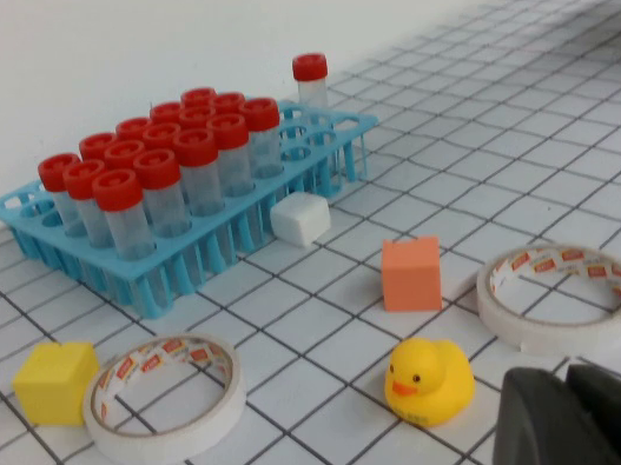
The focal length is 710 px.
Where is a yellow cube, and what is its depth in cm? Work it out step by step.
Location: (50, 383)
Edges: (55, 344), (55, 424)
Span in pixels = 424 - 344 = 80 px
Physical span ~ 4.7 cm
Distance = focal length * physical span / span in pixels = 710 * 4.7 / 80 = 41.7 cm
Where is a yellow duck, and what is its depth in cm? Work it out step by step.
Location: (429, 383)
Edges: (385, 382), (474, 382)
Span in pixels = 474 - 385 = 89 px
Physical span ~ 5.0 cm
Distance = focal length * physical span / span in pixels = 710 * 5.0 / 89 = 39.9 cm
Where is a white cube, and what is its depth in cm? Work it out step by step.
Location: (301, 218)
Edges: (277, 236), (325, 199)
Span in pixels = sqrt((325 - 277)**2 + (236 - 199)**2) = 61 px
Physical span ~ 4.9 cm
Distance = focal length * physical span / span in pixels = 710 * 4.9 / 61 = 57.0 cm
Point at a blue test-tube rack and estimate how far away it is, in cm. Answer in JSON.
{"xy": [317, 135], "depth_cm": 62.2}
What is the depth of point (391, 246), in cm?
47.8
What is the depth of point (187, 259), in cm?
51.9
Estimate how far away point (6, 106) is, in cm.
64.0
